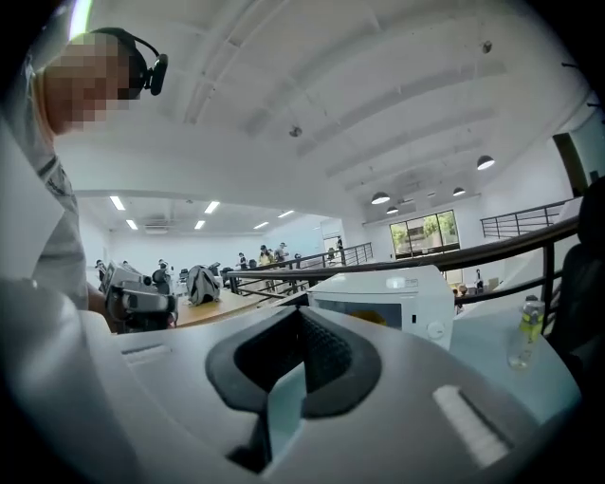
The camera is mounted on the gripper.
Looking at the surface at (x=262, y=203) and the surface at (x=196, y=195), the camera sits closer to the surface at (x=196, y=195).
Of the surface at (x=417, y=193) and the surface at (x=339, y=134), the one sitting further away is the surface at (x=417, y=193).
In camera coordinates, the surface at (x=234, y=127) has a depth of 2.27 m.
Of the surface at (x=350, y=113) and the surface at (x=343, y=139), the more remote from the camera is the surface at (x=343, y=139).
A straight line from the surface at (x=343, y=139) to the surface at (x=234, y=127) would be 2.65 m long.
